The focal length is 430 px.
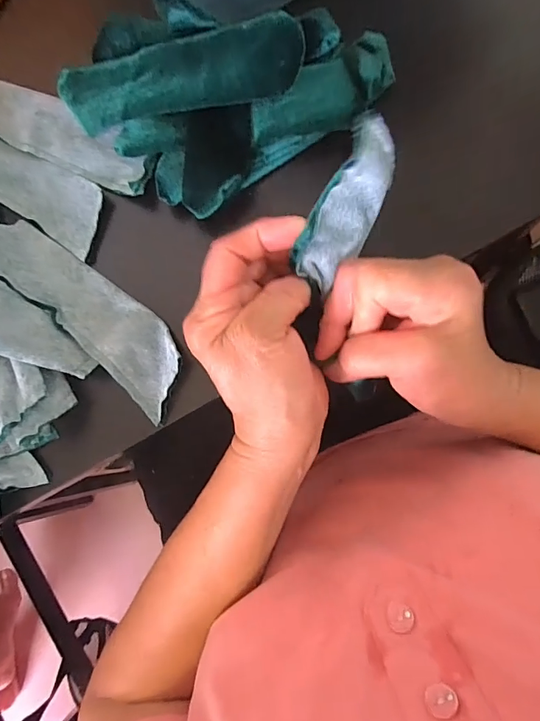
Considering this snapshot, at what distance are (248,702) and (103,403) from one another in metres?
0.237

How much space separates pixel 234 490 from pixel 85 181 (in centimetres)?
25.5

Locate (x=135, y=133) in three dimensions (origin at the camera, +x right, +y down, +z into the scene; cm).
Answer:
(-9.7, -16.2, 32.5)

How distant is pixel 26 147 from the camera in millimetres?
342

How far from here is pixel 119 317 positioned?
0.315 m

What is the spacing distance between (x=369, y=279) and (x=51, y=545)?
106.0 cm

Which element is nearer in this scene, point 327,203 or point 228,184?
point 327,203

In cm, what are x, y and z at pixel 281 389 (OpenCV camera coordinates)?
(0.6, 1.5, 22.3)

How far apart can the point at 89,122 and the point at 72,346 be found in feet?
0.545

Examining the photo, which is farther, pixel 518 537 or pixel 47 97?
pixel 47 97

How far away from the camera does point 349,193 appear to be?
9.58 inches

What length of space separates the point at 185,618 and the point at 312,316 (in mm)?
199

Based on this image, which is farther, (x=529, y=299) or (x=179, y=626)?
(x=529, y=299)

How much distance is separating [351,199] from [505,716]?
0.240 metres

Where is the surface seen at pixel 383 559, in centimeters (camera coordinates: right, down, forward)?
(6.1, 10.7, 22.7)

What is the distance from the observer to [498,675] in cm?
16.0

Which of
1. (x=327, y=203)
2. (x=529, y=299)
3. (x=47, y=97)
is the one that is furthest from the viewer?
(x=529, y=299)

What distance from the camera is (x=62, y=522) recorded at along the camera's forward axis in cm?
100.9

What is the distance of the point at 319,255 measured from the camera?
244 millimetres

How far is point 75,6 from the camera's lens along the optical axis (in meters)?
0.382

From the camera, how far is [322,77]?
300 mm

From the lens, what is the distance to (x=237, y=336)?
0.224 metres

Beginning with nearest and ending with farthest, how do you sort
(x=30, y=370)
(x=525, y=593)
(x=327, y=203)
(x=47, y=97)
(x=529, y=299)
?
(x=525, y=593), (x=327, y=203), (x=30, y=370), (x=47, y=97), (x=529, y=299)
